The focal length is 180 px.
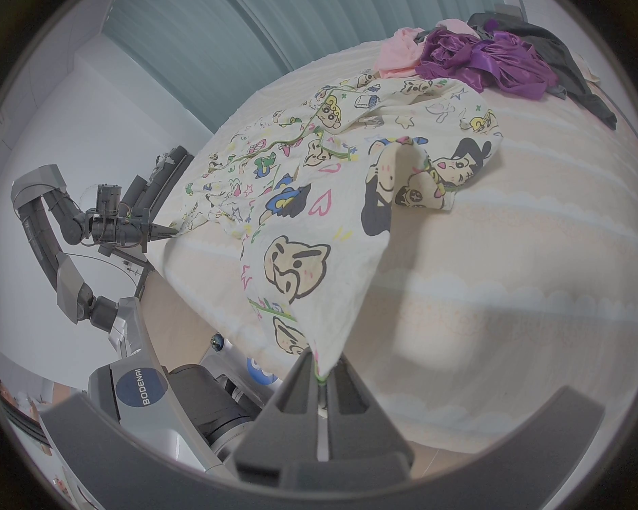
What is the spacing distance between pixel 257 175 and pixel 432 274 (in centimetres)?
26.5

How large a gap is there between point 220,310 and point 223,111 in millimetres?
2422

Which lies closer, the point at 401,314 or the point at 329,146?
the point at 401,314

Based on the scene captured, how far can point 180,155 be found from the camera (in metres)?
1.683

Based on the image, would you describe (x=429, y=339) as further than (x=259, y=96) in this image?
No

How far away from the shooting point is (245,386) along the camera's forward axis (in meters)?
0.307

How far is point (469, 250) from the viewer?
94mm

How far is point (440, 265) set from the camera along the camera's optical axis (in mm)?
101

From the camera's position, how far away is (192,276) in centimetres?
23.3

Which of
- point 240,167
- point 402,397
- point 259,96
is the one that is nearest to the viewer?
point 402,397

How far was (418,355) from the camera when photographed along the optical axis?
0.282 feet

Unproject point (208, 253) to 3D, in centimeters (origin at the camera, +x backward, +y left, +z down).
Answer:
(-22.8, 16.0, -0.3)

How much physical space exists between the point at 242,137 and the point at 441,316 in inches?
21.49

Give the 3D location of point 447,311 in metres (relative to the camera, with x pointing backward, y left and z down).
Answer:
(-0.088, -0.077, 0.033)

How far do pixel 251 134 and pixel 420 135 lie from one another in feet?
1.236

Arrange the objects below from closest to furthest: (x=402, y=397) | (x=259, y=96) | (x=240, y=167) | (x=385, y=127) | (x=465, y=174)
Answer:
(x=402, y=397) < (x=465, y=174) < (x=385, y=127) < (x=240, y=167) < (x=259, y=96)

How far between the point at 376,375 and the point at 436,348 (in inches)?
1.53

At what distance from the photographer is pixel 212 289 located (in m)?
0.197

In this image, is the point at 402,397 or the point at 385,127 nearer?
the point at 402,397

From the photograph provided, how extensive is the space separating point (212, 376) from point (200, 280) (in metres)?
0.215

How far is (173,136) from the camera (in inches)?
62.24

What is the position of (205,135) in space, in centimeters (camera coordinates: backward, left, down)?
(-187.5, 157.2, -165.9)

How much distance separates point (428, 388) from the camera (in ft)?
0.249
